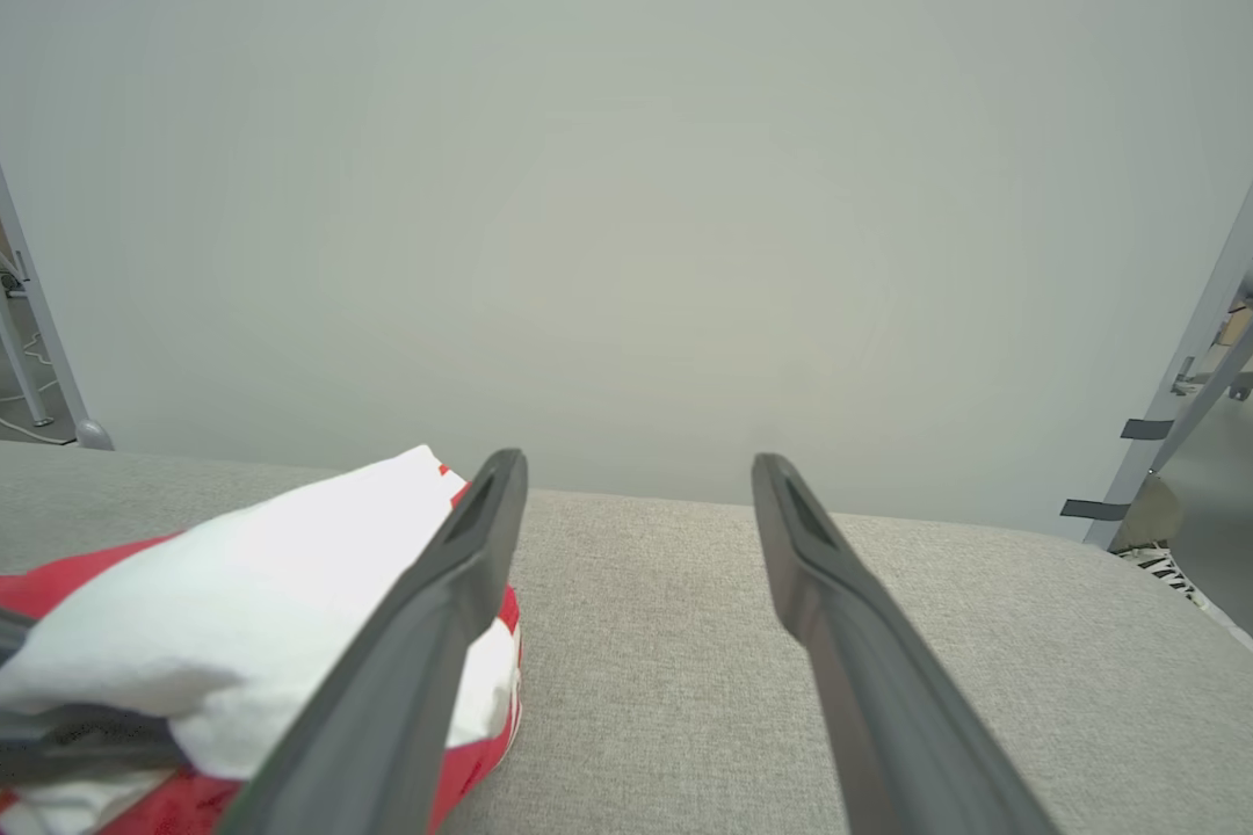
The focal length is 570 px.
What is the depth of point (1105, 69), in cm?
40.6
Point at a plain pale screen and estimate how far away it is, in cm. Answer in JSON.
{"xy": [621, 231], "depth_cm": 51.1}
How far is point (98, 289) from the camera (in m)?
0.621
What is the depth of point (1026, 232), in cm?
46.5
